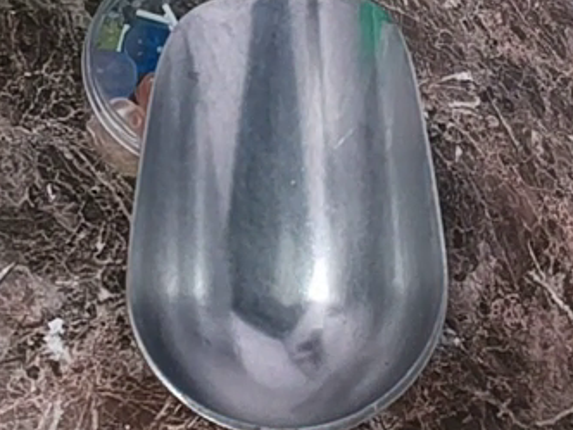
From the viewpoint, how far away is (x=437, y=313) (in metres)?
0.106

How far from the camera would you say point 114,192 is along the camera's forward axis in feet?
0.826

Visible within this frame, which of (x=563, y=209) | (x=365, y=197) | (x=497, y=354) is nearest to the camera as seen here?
(x=365, y=197)

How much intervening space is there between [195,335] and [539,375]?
283mm

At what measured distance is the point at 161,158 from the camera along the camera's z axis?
114 millimetres

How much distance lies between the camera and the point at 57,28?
25.2 cm

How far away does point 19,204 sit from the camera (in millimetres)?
236

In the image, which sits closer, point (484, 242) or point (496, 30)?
point (484, 242)

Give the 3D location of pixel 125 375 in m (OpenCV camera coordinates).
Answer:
(-0.068, 0.069, 0.241)

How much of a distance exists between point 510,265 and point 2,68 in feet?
0.936

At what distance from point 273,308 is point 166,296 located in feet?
0.064

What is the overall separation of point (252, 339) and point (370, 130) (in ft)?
0.166

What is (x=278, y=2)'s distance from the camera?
0.136 metres

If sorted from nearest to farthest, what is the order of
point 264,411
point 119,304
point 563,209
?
point 264,411 → point 119,304 → point 563,209

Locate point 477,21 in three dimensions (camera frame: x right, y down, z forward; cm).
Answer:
(12.0, -12.0, 34.4)

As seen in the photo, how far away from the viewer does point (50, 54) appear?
25.0 centimetres

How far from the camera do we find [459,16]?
1.113ft

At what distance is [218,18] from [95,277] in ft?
0.484

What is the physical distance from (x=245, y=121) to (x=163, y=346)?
51mm

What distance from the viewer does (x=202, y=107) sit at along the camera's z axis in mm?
123

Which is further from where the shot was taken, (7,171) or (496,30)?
(496,30)

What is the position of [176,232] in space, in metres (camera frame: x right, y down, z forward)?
(-0.020, 0.003, 0.108)
